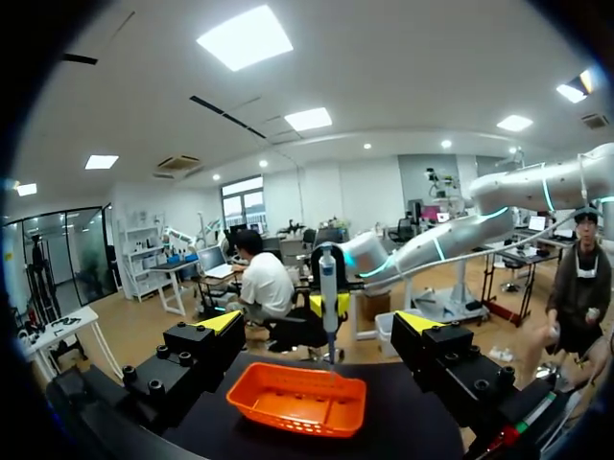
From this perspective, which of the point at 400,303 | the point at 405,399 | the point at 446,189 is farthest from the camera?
the point at 400,303

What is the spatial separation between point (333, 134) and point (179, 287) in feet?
14.633

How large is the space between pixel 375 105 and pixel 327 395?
10.101ft

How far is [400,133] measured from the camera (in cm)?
313.1

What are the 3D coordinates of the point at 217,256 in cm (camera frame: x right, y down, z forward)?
(-109.5, 18.4, 204.8)

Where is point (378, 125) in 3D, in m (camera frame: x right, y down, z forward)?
(1.068, -1.997, 3.028)

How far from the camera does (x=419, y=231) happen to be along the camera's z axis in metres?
4.396

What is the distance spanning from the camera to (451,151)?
4.057 meters

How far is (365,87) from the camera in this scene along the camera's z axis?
1856 millimetres

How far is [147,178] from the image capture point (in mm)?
3200

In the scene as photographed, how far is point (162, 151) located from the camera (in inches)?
93.69

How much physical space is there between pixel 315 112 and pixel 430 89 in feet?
5.192

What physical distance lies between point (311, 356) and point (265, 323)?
1.814 ft

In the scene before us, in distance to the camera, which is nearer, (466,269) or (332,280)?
(332,280)

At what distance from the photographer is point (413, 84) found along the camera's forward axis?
66.06 inches

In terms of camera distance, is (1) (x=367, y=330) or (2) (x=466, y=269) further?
(2) (x=466, y=269)

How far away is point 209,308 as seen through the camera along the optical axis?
2160mm

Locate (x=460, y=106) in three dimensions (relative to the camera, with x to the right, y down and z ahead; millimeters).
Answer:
(2109, -1951, 1934)

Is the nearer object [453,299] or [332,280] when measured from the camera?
[332,280]

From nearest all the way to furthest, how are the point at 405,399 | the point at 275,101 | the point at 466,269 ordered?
the point at 405,399 < the point at 275,101 < the point at 466,269

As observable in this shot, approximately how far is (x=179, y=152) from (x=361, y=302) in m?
3.654

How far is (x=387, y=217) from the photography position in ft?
15.989

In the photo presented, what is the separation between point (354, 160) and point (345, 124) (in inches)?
75.81
